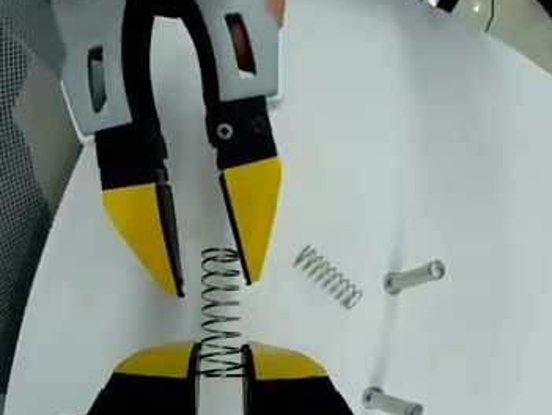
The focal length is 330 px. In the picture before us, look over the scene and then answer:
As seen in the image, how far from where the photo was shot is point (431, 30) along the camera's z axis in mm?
370

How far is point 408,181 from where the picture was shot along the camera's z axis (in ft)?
0.89

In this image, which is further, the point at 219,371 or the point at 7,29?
the point at 7,29

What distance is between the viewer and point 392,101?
30.1 centimetres

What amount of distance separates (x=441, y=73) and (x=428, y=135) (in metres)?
0.11

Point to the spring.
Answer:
[217, 312]

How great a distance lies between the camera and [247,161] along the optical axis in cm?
11.5

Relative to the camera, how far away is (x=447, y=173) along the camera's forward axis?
28.4cm

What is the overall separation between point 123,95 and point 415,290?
0.24 m

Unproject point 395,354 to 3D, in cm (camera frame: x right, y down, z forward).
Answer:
(9.2, 10.7, 22.0)

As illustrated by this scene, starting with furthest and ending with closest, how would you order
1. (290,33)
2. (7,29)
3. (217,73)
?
(290,33), (7,29), (217,73)

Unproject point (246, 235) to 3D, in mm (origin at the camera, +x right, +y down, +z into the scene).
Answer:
(-11, 10, 120)

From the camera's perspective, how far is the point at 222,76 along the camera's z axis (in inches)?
4.33

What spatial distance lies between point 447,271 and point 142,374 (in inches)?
9.78

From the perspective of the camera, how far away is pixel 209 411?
18.5cm

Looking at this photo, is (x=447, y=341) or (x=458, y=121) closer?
(x=447, y=341)

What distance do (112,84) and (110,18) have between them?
0.088 feet

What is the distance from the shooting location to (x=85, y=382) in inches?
6.83
